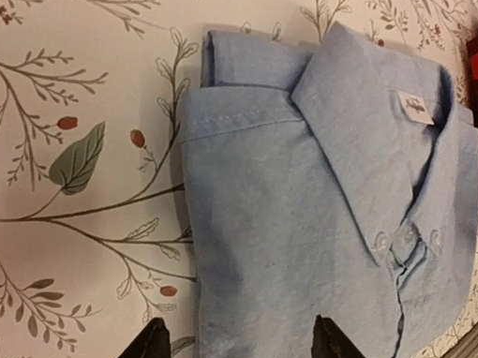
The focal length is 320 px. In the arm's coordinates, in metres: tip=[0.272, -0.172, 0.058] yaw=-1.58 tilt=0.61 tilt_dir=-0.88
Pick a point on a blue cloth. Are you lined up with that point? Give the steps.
Blue cloth: pixel (334, 205)
Where the gripper would land if lowered vertically: (195, 286)
Error right in the image ≈ 0.062 m
Error up in the image ≈ 0.033 m
Image right, in the arm's axes = (cos(yaw), sin(yaw)) = (cos(-1.58), sin(-1.58)) = (-0.009, -1.000)
Image up, in the arm's axes = (-sin(yaw), cos(yaw)) = (1.000, -0.009)
Move = error right × image right + error up × image up = 0.062 × (-0.009, -1.000) + 0.033 × (1.000, -0.009) = (0.032, -0.062) m
Target = tip + move = (0.272, -0.172) + (0.032, -0.062) = (0.304, -0.234) m
Distance to move = √(0.032² + (-0.062)²) = 0.070 m
Lined up (within 0.02 m)? 0.070 ≥ 0.02, so no
